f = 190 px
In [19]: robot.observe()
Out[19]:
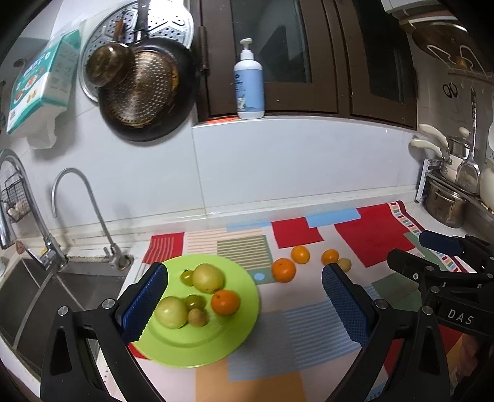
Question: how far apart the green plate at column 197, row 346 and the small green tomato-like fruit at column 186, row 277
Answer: roughly 122 millimeters

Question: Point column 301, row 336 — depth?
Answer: roughly 209 millimeters

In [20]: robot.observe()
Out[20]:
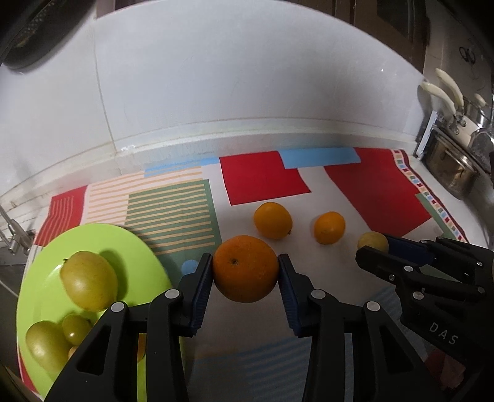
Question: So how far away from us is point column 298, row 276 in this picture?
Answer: roughly 92 millimeters

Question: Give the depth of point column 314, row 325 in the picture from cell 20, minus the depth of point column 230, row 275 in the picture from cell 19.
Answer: -246 millimeters

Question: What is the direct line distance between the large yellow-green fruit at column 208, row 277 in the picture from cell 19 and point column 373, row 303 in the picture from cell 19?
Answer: roughly 245 millimeters

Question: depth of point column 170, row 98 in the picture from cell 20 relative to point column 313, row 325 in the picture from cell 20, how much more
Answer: roughly 133 millimeters

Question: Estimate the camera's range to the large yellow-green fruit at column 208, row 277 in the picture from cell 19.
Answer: roughly 272 millimeters

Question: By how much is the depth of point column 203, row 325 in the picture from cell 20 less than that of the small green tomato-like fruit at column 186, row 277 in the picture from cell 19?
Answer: 171 millimeters

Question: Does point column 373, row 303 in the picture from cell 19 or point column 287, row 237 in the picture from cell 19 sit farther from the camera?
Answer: point column 287, row 237 in the picture from cell 19

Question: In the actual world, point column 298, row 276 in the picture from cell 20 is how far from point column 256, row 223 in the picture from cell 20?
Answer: roughly 88 millimeters

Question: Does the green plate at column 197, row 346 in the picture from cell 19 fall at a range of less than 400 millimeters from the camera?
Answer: yes

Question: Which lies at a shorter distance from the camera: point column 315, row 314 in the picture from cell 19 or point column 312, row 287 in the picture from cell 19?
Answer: point column 315, row 314 in the picture from cell 19

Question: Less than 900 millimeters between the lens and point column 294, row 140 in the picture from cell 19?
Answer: yes

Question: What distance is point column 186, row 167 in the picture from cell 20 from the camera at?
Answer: roughly 242 millimeters

